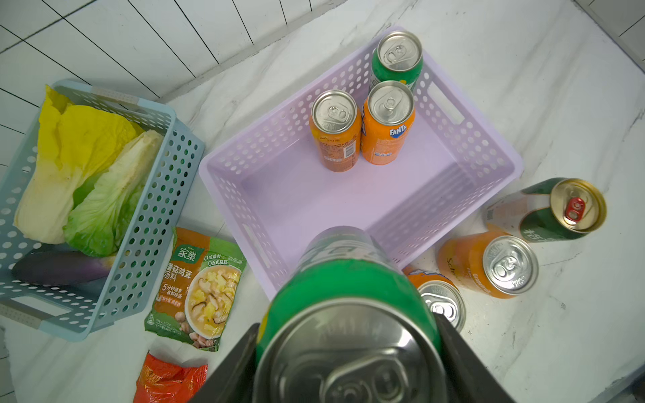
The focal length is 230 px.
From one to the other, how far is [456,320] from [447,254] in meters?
0.096

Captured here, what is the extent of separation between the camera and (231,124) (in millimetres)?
391

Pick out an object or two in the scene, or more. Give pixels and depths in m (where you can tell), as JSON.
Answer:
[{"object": "green can", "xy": [348, 289]}, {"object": "lilac basket", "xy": [314, 195], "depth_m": 0.359}]

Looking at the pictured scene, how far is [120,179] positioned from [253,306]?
0.790 feet

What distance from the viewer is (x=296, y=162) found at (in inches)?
14.60

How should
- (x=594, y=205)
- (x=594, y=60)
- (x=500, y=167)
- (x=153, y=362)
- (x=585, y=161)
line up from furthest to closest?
(x=594, y=60), (x=585, y=161), (x=153, y=362), (x=500, y=167), (x=594, y=205)

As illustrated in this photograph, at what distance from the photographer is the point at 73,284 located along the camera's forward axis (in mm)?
324

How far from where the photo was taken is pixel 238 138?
303 mm

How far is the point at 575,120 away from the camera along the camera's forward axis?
0.358m

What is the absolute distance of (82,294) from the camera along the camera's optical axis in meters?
0.343

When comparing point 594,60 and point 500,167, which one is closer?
point 500,167

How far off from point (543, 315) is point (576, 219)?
6.50 inches

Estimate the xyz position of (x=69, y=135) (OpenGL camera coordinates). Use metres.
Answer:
(-0.352, 0.083, -0.301)

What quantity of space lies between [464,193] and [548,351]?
0.749 ft

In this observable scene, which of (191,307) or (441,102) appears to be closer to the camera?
(191,307)

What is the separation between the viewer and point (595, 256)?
326 millimetres

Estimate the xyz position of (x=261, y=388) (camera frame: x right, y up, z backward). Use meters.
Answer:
(-0.020, -0.049, -0.063)

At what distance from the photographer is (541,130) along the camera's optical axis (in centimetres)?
35.8
